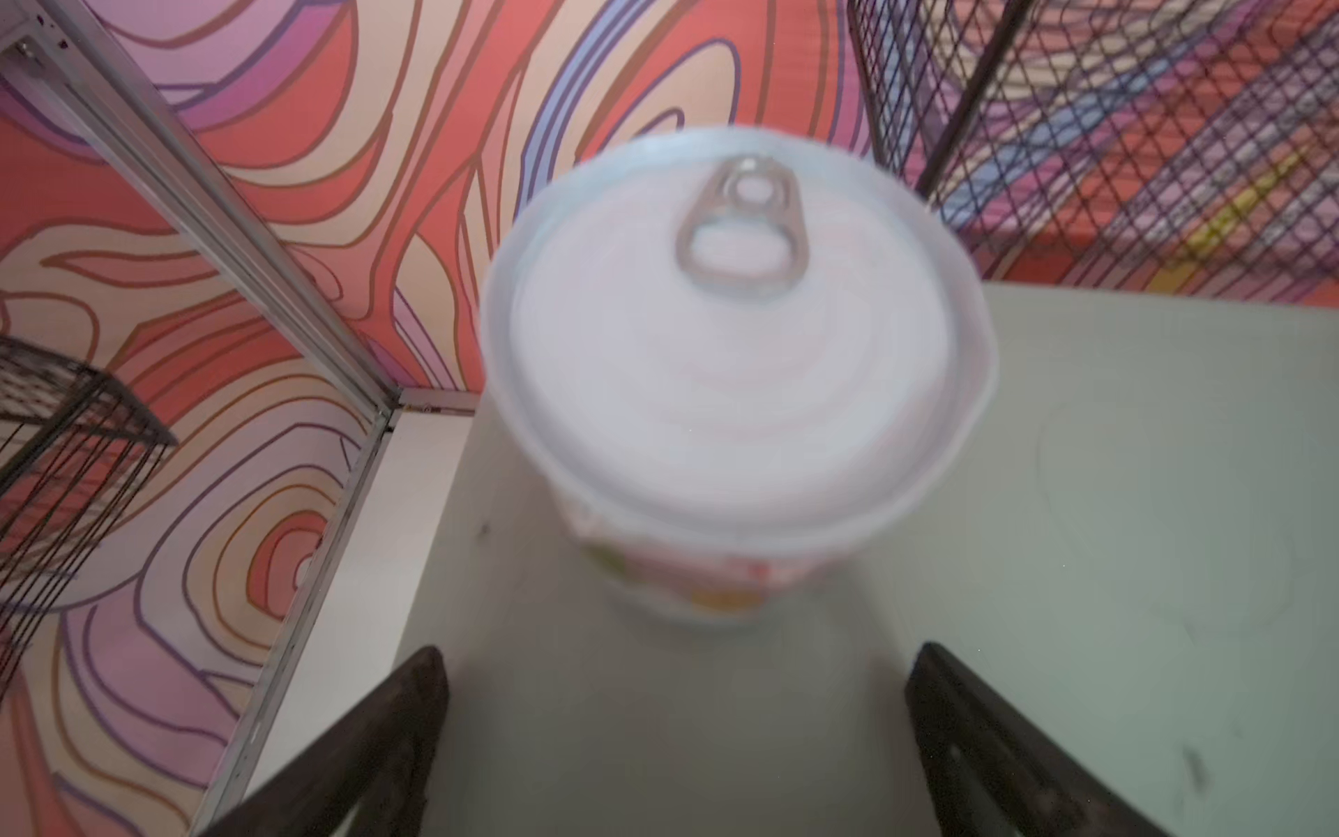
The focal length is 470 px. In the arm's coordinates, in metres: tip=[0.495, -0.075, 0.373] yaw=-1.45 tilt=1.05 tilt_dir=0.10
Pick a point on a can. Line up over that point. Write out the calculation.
Can: at (741, 358)
Where the gripper would land: (669, 685)
Error right in the picture ~ 0.008 m
Error up in the picture ~ 0.033 m
Picture right, in the arm's axes = (cos(yaw), sin(yaw)) = (cos(-1.45), sin(-1.45)) = (0.121, -0.993)
Picture up, in the arm's axes = (-sin(yaw), cos(yaw)) = (0.993, 0.121)
Move = error right * picture right + error up * picture up = 0.008 * (0.121, -0.993) + 0.033 * (0.993, 0.121) = (0.034, -0.004) m
Target = tip + move = (0.495, -0.075) + (0.034, -0.004) = (0.529, -0.079) m
Length of the move = sqrt(0.034**2 + (-0.004)**2) = 0.034 m
Already lined up (within 0.02 m)? 0.034 >= 0.02, so no
